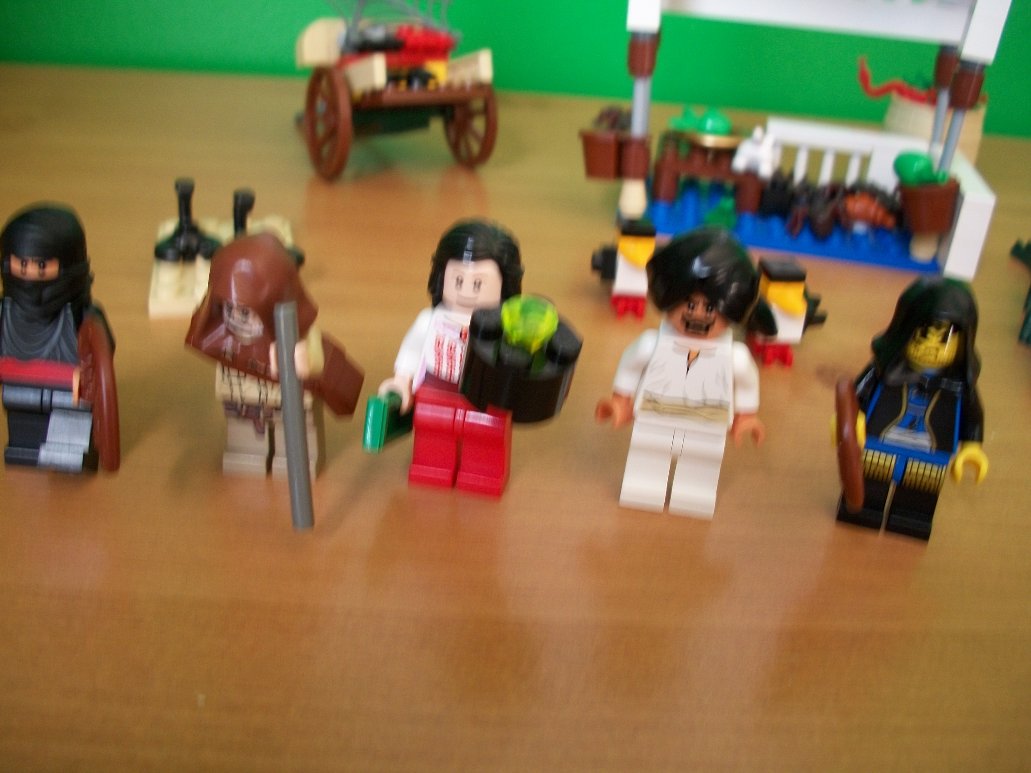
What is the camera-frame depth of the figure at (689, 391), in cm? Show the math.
Edge pixels: (693, 230), (701, 518)
Actual span across the view ~ 4.6 cm
Apparent span = sqrt((701 - 693)**2 + (518 - 230)**2) = 288 px
Focal length ~ 1040 px
Distance = focal length * actual span / apparent span = 1040 * 4.6 / 288 = 16.6 cm
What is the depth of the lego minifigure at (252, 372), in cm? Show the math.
Edge pixels: (240, 236), (312, 477)
Actual span across the view ~ 4.0 cm
Apparent span = sqrt((312 - 240)**2 + (477 - 236)**2) = 252 px
Distance = focal length * actual span / apparent span = 1040 * 4.0 / 252 = 16.5 cm
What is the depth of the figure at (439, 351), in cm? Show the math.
Edge pixels: (460, 221), (441, 485)
Actual span across the view ~ 4.3 cm
Apparent span = sqrt((460 - 441)**2 + (485 - 221)**2) = 265 px
Distance = focal length * actual span / apparent span = 1040 * 4.3 / 265 = 16.9 cm
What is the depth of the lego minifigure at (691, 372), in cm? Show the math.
Edge pixels: (682, 234), (695, 517)
Actual span across the view ~ 4.6 cm
Apparent span = sqrt((695 - 682)**2 + (517 - 234)**2) = 283 px
Distance = focal length * actual span / apparent span = 1040 * 4.6 / 283 = 16.9 cm
